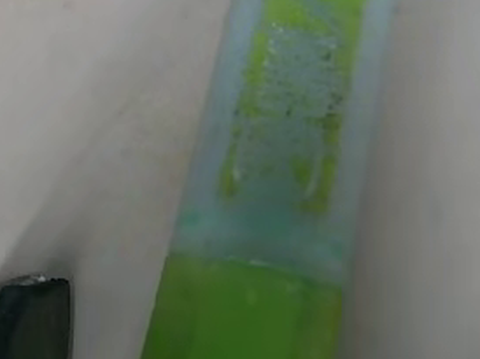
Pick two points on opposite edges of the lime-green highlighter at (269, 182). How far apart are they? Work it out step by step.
Physical size ≈ 2.4 cm
Edges: (191, 164), (358, 204)
Apparent size = √((358 − 191)² + (204 − 164)²) = 172 px
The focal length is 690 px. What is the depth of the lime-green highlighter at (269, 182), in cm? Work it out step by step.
Depth = focal length × physical size / apparent size = 690 × 2.4 / 172 = 9.6 cm
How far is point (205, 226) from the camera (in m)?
0.093
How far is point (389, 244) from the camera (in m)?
0.097
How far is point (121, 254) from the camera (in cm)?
9.7
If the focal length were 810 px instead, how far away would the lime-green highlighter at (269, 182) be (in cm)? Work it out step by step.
Depth = focal length × physical size / apparent size = 810 × 2.4 / 172 = 11.3 cm
